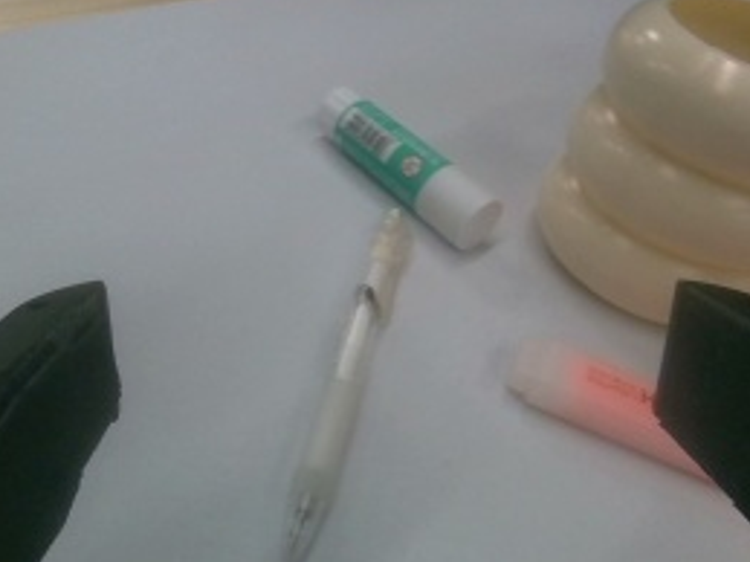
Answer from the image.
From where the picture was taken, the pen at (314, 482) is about 178 mm away.
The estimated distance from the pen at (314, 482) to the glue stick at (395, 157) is 142 mm.
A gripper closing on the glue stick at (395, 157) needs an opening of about 25 mm.
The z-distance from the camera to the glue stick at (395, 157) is 265 mm.
